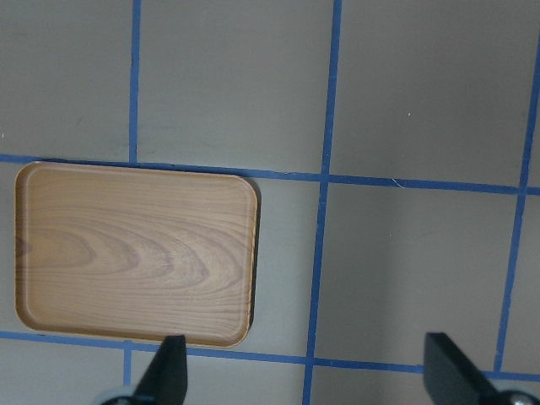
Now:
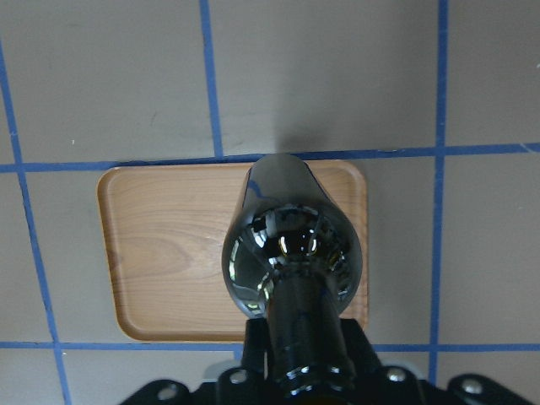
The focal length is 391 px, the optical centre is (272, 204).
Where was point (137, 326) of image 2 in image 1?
[35, 316]
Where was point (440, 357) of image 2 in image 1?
[316, 370]
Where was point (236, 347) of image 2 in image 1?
[127, 345]
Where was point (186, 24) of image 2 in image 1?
[118, 46]
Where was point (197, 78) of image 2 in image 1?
[121, 92]
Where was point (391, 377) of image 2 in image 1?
on the gripper
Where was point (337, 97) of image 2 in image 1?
[240, 122]
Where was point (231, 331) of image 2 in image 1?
[122, 328]
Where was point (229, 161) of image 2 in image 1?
[140, 167]
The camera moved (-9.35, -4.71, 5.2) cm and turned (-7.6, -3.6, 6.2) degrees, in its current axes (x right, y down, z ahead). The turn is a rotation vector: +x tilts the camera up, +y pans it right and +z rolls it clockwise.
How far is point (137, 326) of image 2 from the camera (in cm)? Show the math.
Same point in image 1: (35, 316)
Lens distortion: small
With the camera's turn undone = (35, 316) rotated by (7.6, 3.6, -6.2) degrees = (84, 281)
Disparity in x = 84 - 137 = -53 px
Pixels from centre = 84 - 272 = -188 px
Depth = (focal length * move right - pixels from centre * move ahead) / disparity = (391 * (-9.35) - (-188) * 5.2) / (-53) = (-3655.85 - (-977.6)) / (-53) = -2678.25 / (-53) = 50.5 cm
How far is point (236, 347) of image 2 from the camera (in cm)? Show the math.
Same point in image 1: (127, 345)
Lens distortion: small
With the camera's turn undone = (127, 345) rotated by (7.6, 3.6, -6.2) degrees = (172, 299)
Disparity in x = 172 - 236 = -64 px
Pixels from centre = 172 - 272 = -100 px
Depth = (focal length * move right - pixels from centre * move ahead) / disparity = (391 * (-9.35) - (-100) * 5.2) / (-64) = (-3655.85 - (-520)) / (-64) = -3135.85 / (-64) = 49.0 cm
